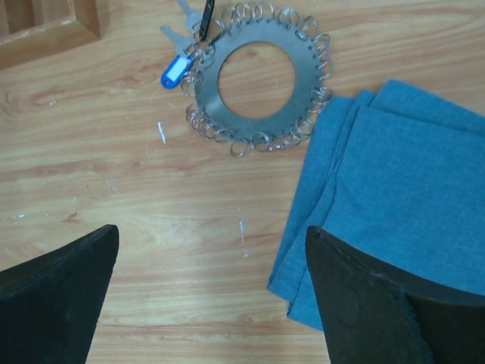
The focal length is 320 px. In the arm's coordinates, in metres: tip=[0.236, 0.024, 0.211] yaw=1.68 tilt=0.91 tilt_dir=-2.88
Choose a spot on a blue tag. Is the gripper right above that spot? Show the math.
Blue tag: pixel (171, 77)
Where the gripper would land: (253, 215)
Offset right in the image ≈ -0.094 m
Offset up in the image ≈ 0.158 m
Image right, in the arm's axes = (cos(yaw), sin(yaw)) = (cos(1.68), sin(1.68)) = (-0.109, 0.994)
Image up, in the arm's axes = (-sin(yaw), cos(yaw)) = (-0.994, -0.109)
Move = offset right · image right + offset up · image up = -0.094 · (-0.109, 0.994) + 0.158 · (-0.994, -0.109) = (-0.147, -0.111) m
New position = tip + move = (0.236, 0.024) + (-0.147, -0.111) = (0.089, -0.087) m
Length of the move = √((-0.147)² + (-0.111)²) = 0.184 m
Lined up (within 0.02 m)? 0.184 ≥ 0.02, so no
